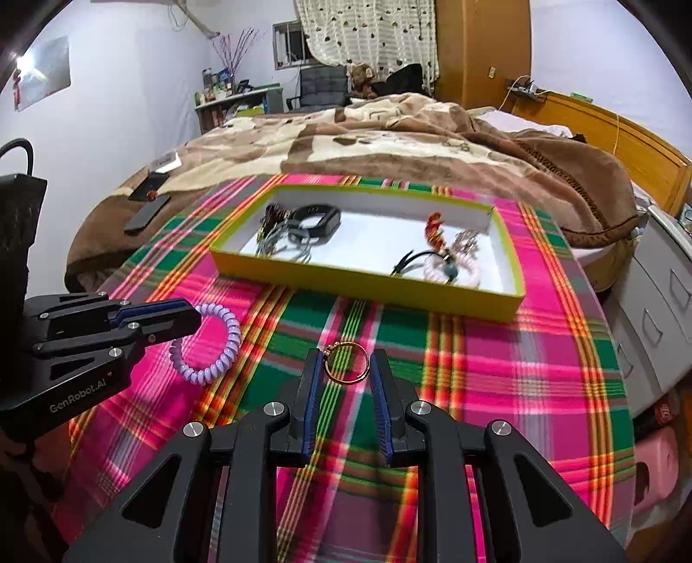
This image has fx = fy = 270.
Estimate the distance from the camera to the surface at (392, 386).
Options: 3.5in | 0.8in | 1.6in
3.5in
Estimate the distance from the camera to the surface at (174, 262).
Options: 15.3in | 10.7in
10.7in
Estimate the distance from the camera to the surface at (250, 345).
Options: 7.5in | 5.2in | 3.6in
7.5in
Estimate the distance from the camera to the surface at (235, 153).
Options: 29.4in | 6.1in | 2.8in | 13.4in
29.4in
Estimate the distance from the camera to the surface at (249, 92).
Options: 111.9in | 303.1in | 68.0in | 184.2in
68.0in
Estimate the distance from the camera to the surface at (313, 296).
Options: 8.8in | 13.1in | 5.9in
8.8in
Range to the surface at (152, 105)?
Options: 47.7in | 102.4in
47.7in
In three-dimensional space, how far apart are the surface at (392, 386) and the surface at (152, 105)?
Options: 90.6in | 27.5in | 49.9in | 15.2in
90.6in
